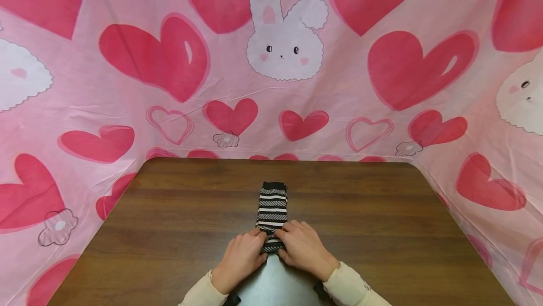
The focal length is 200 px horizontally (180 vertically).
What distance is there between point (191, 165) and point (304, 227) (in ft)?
1.560

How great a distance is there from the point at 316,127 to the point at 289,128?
0.087 meters

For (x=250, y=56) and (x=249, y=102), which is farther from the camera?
(x=249, y=102)

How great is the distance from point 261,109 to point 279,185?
10.62 inches

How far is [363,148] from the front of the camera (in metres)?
0.692

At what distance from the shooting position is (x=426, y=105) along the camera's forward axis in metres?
0.555

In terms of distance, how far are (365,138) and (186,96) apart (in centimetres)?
57.3

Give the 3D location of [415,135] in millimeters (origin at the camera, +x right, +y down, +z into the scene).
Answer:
(465, -60, 637)

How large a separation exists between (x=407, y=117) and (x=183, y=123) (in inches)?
26.84

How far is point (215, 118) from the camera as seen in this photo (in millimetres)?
592

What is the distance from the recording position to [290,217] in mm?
566

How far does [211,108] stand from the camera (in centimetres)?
56.3

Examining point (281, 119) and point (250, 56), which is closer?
point (250, 56)

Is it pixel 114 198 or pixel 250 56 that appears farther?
pixel 114 198

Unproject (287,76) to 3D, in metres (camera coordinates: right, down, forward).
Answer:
(0.038, -0.210, 0.494)

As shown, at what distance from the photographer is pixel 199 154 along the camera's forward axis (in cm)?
72.4

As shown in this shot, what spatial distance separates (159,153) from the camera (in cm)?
72.0

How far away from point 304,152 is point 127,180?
0.601 m

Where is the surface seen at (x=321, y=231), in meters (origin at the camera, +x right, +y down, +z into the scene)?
(0.135, 0.242, 0.542)

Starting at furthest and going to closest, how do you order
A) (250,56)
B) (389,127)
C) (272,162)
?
(272,162) → (389,127) → (250,56)

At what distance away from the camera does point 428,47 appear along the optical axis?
44.1 cm

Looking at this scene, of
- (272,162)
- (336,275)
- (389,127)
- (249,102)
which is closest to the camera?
(336,275)

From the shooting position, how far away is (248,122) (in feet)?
1.998
